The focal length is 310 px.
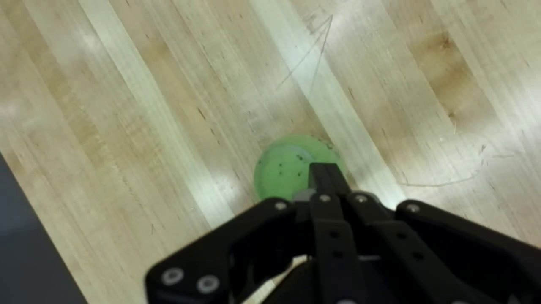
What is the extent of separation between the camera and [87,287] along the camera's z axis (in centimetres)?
33.8

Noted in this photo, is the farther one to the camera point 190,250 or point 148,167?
point 148,167

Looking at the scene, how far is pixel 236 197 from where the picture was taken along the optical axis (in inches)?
10.87

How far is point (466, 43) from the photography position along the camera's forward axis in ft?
0.697

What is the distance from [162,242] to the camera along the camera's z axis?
0.304m

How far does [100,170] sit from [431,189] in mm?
301

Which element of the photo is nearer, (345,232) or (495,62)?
(345,232)

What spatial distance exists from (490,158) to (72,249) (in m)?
0.401

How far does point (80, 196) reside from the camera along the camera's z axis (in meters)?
0.321

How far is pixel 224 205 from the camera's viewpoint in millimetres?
281

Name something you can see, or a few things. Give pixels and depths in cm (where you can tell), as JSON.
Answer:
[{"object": "green ball", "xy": [280, 175]}, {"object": "wooden tabletop", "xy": [168, 156], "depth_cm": 28.7}]

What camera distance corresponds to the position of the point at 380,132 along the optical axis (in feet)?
0.775

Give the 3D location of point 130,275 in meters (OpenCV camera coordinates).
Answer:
(-0.145, 0.127, 0.321)

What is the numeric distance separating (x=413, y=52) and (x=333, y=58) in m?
0.057

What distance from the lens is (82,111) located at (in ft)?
0.997

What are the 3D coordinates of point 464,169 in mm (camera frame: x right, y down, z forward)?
(140, 13, 225)
